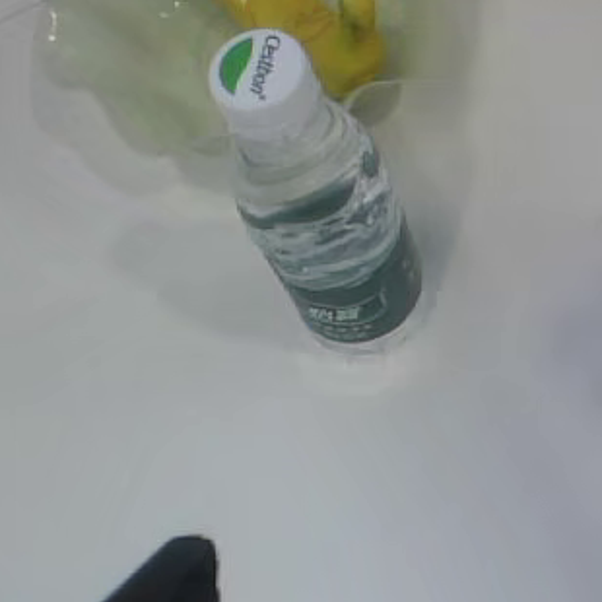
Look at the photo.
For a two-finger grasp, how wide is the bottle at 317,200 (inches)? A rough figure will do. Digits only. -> 2
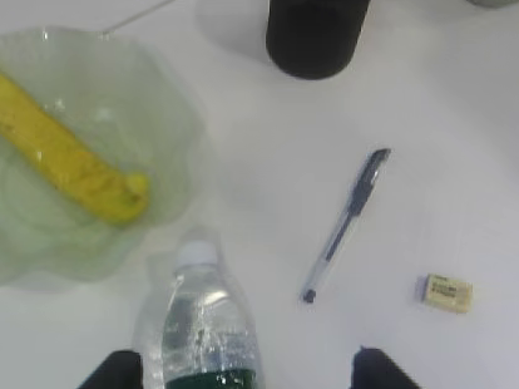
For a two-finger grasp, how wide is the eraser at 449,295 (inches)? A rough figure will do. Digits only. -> 1
